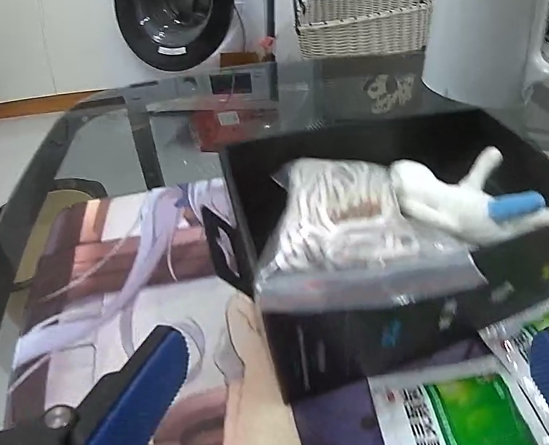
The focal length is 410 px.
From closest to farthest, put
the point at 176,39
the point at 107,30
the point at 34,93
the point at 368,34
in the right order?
the point at 368,34 < the point at 176,39 < the point at 107,30 < the point at 34,93

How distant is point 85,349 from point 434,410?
0.619ft

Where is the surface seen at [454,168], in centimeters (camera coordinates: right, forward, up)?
(12.5, 26.4, 3.8)

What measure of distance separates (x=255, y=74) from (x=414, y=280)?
1.545 feet

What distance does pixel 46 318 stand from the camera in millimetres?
230

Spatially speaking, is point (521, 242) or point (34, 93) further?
point (34, 93)

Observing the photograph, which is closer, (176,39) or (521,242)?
(521,242)

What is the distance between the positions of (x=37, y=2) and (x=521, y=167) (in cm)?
187.4

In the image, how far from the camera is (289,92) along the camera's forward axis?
48.0 centimetres

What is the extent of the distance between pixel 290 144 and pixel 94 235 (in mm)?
167

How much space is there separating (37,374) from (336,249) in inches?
7.48

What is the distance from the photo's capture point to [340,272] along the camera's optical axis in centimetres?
13.9

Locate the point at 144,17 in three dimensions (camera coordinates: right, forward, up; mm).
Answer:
(-487, 1261, 699)

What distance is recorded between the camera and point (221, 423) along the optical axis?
0.576ft

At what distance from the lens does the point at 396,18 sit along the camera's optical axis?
966mm

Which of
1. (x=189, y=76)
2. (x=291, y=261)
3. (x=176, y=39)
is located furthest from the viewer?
(x=176, y=39)

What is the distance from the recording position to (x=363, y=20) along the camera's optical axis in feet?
3.14

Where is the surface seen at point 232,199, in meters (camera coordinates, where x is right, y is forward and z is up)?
(-0.019, 0.183, 0.010)

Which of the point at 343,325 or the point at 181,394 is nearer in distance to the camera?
the point at 343,325

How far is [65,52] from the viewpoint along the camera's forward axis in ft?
4.88

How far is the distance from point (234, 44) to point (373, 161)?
119.7 cm

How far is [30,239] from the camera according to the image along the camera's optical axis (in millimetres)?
296

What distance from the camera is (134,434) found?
8.1cm
